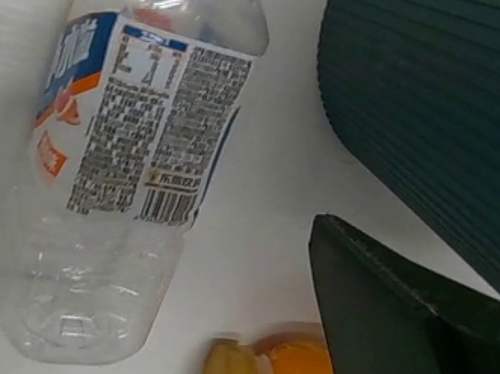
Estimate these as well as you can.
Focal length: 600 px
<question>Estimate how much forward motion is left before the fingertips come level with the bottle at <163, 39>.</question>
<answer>That'd be 6.5 cm.</answer>
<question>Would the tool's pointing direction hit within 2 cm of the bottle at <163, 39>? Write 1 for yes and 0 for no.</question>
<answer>1</answer>
